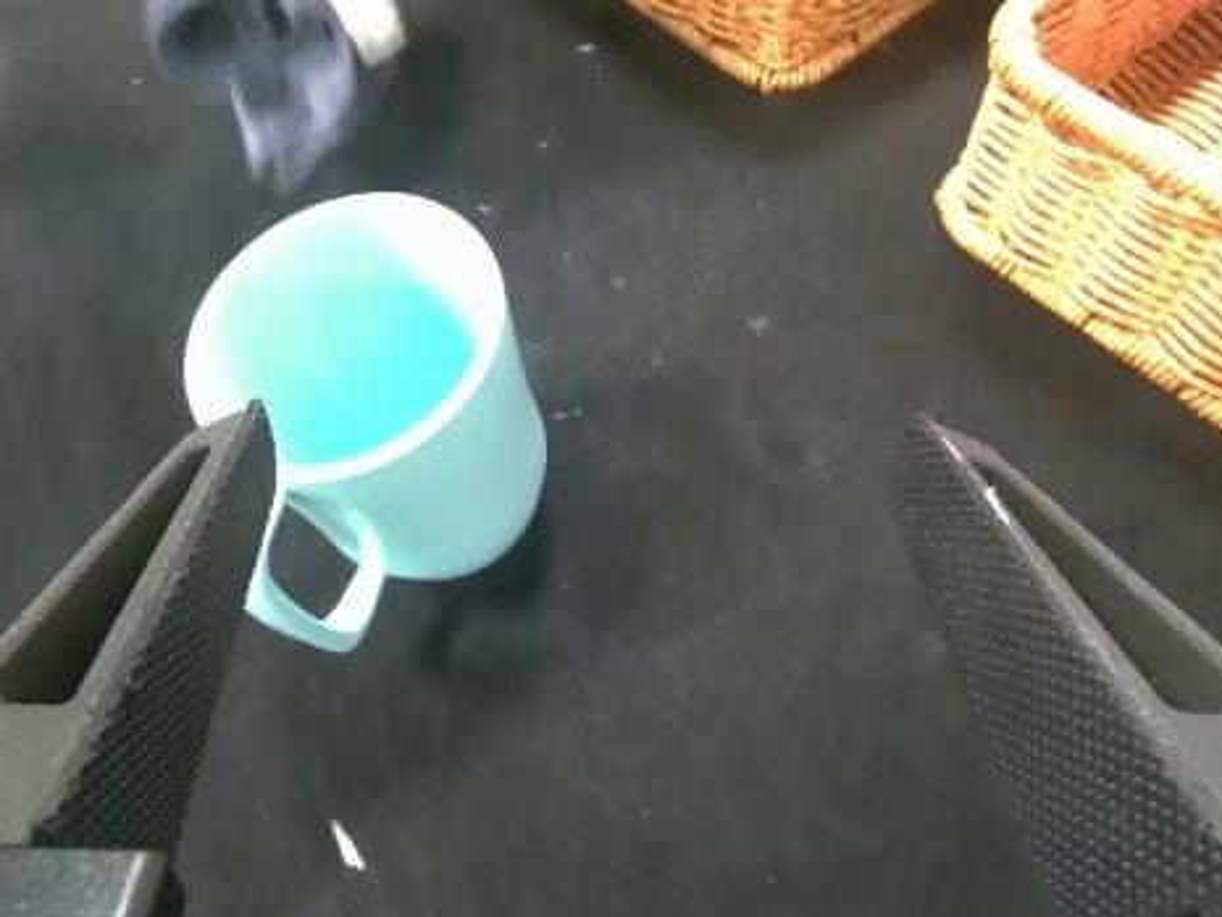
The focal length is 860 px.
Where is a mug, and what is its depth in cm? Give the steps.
Position in the image: (353, 327)
Edges: (310, 209), (411, 577)
Span in pixels = sqrt((411 - 310)**2 + (577 - 209)**2) = 382 px
Real span ~ 10.3 cm
Distance = focal length * real span / span in pixels = 860 * 10.3 / 382 = 23.2 cm
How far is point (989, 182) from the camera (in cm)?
26.8
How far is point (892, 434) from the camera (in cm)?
25.9
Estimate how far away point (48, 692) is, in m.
0.08
